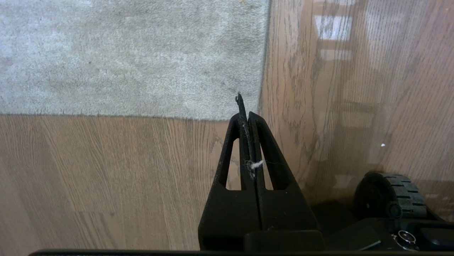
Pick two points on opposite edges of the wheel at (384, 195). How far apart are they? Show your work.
Real span ≈ 13.3 cm
Opposite edges: (354, 195), (421, 195)
Apparent span = 421 − 354 = 67 px
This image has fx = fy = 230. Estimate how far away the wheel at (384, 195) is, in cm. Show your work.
Distance = focal length × real span ÷ apparent span = 230 × 13.3 ÷ 67 = 45.7 cm
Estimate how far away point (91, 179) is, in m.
0.59
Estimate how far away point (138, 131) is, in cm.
51.8
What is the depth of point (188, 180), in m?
0.57
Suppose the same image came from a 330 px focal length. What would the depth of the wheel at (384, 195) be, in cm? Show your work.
Distance = focal length × real span ÷ apparent span = 330 × 13.3 ÷ 67 = 65.5 cm
